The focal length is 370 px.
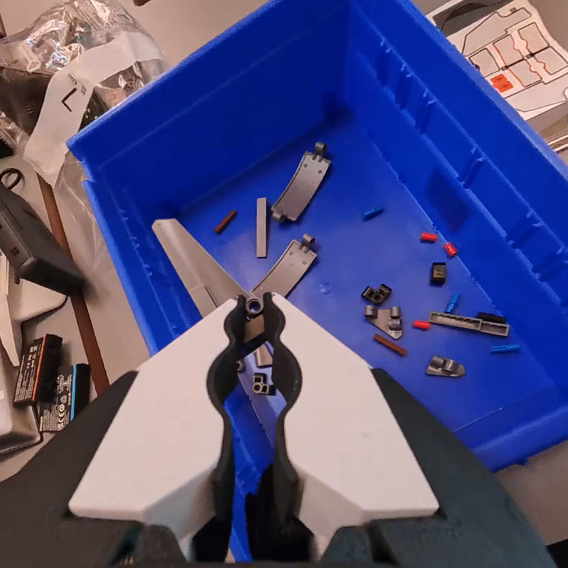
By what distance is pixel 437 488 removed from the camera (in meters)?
0.064

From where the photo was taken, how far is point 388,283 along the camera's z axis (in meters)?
0.282

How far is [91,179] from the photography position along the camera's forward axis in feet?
0.812

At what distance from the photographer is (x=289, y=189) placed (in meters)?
0.319

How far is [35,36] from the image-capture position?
0.356 metres

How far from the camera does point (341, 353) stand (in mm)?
100

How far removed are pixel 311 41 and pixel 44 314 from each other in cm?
30.4

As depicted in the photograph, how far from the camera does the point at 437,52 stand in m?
0.222

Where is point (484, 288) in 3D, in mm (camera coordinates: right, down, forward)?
(135, 8, 265)

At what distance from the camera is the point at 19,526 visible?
5.2cm

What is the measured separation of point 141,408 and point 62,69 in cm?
36.4

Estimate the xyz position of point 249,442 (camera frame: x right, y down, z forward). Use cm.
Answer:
(-2.2, 10.4, 22.1)

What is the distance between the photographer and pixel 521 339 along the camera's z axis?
0.251m

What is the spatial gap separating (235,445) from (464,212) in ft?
0.665

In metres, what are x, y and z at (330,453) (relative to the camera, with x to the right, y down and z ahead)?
(0.009, 0.034, 0.069)
